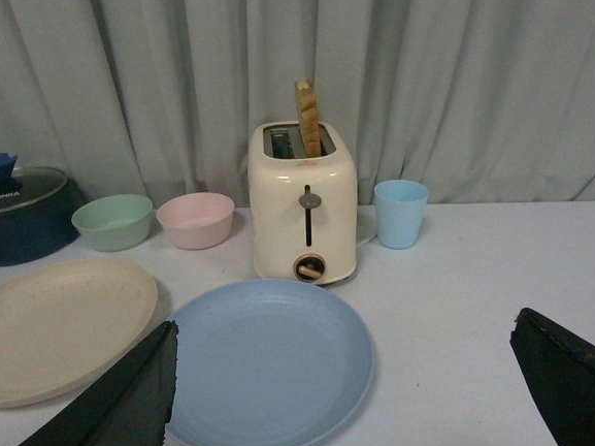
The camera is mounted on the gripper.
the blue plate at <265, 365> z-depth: 41.4 centimeters.
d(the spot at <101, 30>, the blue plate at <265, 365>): 51.4 centimeters.
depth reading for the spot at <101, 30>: 58.2 centimeters.
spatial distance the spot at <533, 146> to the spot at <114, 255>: 67.4 centimeters.
